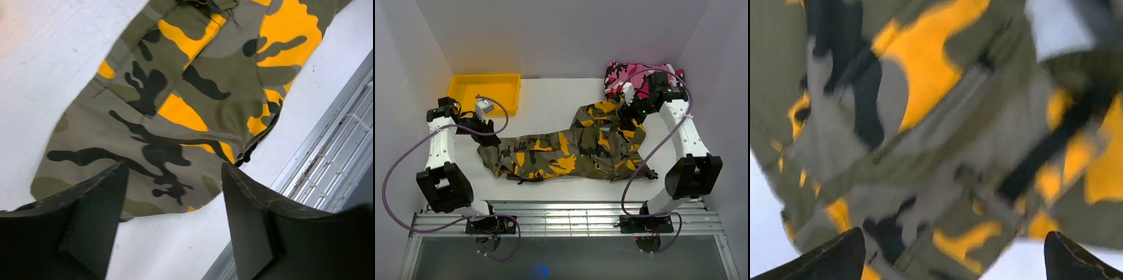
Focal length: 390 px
side offset the trousers at x=951, y=72 (cm; positive means left)	0.7
TCP to the trousers at x=951, y=72 along tool axis (cm)	14.2
